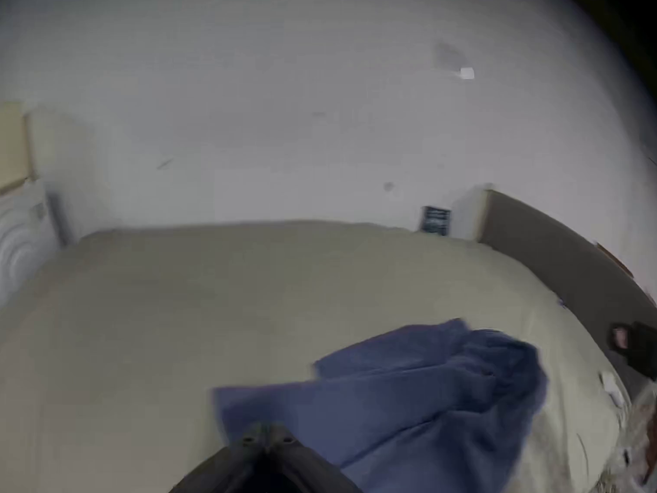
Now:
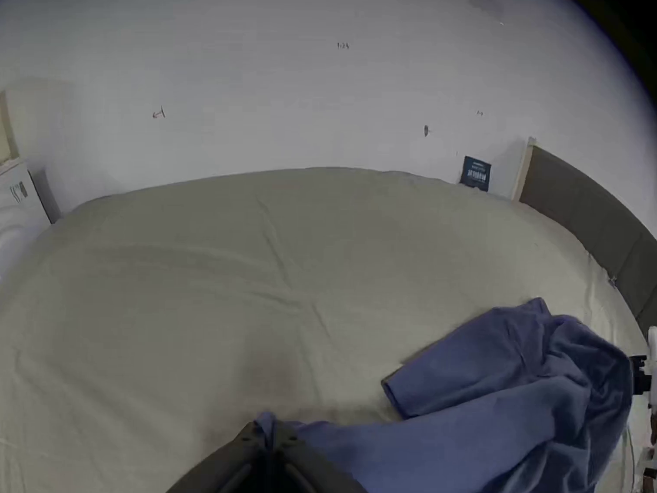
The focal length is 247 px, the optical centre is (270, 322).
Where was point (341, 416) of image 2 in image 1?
[287, 381]
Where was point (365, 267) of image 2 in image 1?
[314, 299]
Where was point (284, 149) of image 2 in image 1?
[267, 203]
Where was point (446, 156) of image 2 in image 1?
[406, 207]
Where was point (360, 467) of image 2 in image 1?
[295, 404]
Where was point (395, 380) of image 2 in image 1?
[322, 363]
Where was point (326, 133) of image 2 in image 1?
[303, 190]
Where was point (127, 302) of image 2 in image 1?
[149, 315]
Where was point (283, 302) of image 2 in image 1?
[256, 320]
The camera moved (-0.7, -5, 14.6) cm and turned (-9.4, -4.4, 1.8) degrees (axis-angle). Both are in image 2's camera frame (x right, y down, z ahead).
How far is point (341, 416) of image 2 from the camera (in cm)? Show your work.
Match in image 1: (287, 381)
Lens distortion: too large to triangulate
Depth: about 18.2 cm
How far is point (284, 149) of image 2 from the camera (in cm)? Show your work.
Match in image 1: (267, 203)
Lens distortion: too large to triangulate
Depth: about 72.8 cm
